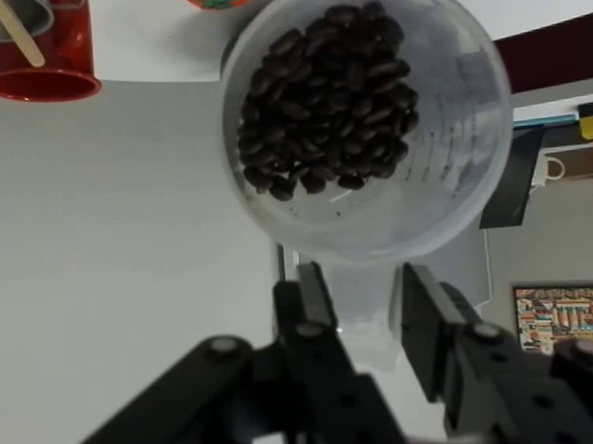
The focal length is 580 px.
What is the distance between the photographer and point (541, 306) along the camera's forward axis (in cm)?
298.5

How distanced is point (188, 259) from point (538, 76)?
2.415ft

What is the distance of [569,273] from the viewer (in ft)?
9.64

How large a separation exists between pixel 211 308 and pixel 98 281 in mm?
258

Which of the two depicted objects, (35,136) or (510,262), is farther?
(510,262)

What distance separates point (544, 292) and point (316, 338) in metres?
3.12

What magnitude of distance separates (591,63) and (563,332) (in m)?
2.17

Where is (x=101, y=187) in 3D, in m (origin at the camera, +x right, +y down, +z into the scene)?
(-0.308, -0.055, 0.901)

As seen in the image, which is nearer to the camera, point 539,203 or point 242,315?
point 242,315

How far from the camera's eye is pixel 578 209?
294.8cm

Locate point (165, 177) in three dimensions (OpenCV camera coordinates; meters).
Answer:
(-0.231, -0.078, 1.013)

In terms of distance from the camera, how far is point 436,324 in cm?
14.6

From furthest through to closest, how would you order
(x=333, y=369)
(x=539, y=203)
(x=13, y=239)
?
(x=539, y=203), (x=13, y=239), (x=333, y=369)

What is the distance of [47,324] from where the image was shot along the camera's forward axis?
0.81 metres

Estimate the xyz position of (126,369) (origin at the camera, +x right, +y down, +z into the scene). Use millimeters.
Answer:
(-273, 237, 913)

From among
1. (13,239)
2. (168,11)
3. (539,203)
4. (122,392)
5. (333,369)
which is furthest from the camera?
(539,203)

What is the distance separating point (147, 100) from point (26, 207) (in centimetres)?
29.9

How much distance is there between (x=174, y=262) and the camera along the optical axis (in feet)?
3.33

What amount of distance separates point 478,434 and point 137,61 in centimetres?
61.2

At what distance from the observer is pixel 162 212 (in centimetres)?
100.1

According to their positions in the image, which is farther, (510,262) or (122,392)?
(510,262)

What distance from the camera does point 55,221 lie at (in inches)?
32.68

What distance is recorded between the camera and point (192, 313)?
3.418 feet
